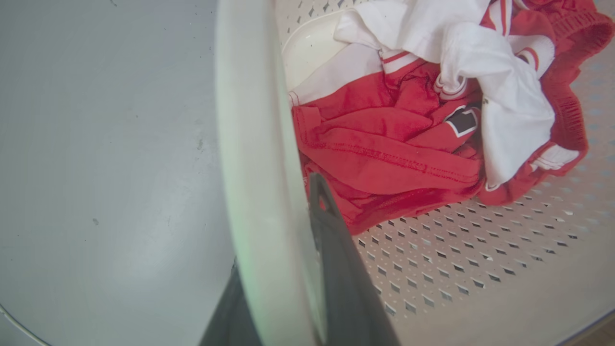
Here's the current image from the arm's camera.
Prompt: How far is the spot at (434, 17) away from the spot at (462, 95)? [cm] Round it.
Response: 7cm

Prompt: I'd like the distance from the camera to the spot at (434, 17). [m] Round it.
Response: 0.20m

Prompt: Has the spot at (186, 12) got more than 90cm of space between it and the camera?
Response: No

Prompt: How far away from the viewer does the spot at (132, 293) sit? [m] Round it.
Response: 0.31m

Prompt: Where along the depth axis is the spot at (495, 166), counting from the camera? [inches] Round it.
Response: 8in

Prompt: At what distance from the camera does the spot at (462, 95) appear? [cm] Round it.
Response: 20cm

